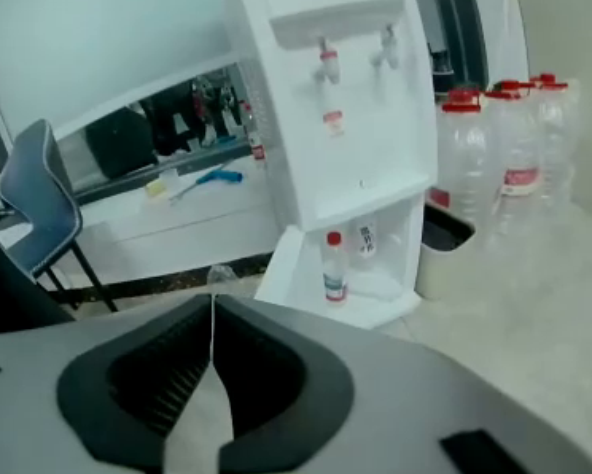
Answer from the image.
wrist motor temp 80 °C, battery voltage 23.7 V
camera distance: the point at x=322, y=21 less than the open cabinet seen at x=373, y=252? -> yep
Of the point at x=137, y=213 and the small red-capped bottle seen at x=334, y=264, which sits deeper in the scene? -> the point at x=137, y=213
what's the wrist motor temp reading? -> The wrist motor temp is 80 °C.
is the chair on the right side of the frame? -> No, the chair is on the left side.
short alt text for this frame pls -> Gripper facing a white water dispenser
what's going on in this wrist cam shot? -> A gripper points toward a white water dispenser with its lower compartment open, with large clear jugs on the right and a dark chair on the left.
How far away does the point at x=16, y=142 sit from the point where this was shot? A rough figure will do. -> 0.45 meters
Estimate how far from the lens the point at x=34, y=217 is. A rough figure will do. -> 0.57 meters
